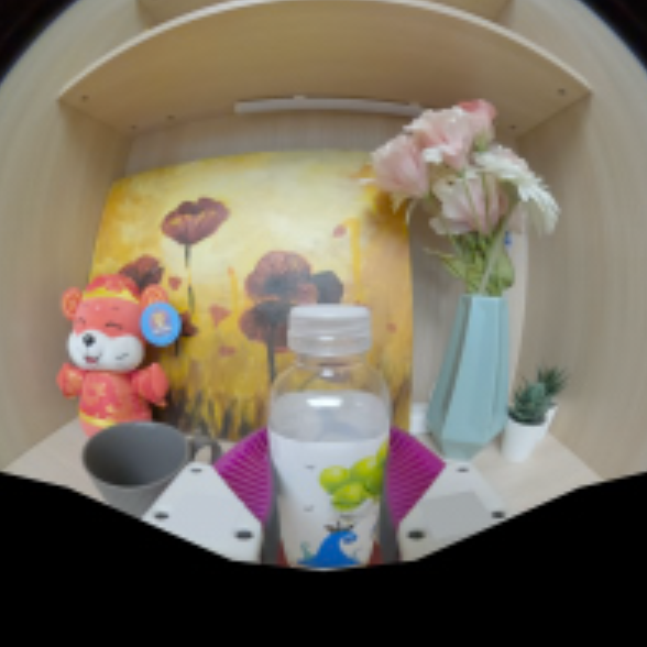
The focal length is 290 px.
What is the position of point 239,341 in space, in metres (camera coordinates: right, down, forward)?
(-0.102, 0.023, 0.342)

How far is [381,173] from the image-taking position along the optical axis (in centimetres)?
26.6

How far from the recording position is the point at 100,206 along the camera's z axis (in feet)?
1.167

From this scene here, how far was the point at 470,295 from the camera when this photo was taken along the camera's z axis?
28.5 cm

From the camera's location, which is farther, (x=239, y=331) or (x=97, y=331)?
(x=239, y=331)

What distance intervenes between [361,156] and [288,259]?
0.180 m

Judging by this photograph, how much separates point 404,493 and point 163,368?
13.88 inches

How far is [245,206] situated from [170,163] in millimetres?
208

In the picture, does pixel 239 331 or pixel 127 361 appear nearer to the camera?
pixel 127 361

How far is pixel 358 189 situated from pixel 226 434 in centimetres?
36.0

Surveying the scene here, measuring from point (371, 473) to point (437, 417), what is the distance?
0.250 meters

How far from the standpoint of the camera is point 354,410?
0.353ft

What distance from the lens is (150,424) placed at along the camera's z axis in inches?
7.54

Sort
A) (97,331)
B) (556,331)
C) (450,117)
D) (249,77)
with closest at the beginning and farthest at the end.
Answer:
(450,117), (97,331), (249,77), (556,331)

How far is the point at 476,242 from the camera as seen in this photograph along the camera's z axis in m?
0.279

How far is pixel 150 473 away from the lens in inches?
7.53

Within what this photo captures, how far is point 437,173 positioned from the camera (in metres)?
0.249

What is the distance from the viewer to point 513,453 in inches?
10.84

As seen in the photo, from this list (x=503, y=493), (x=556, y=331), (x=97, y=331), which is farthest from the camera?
(x=556, y=331)

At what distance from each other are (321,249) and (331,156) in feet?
0.461

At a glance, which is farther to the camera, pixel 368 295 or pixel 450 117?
pixel 368 295

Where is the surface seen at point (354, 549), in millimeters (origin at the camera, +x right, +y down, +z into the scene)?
(16, 121, 117)

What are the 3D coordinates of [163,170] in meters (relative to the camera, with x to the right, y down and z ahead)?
(-0.260, -0.244, 0.363)
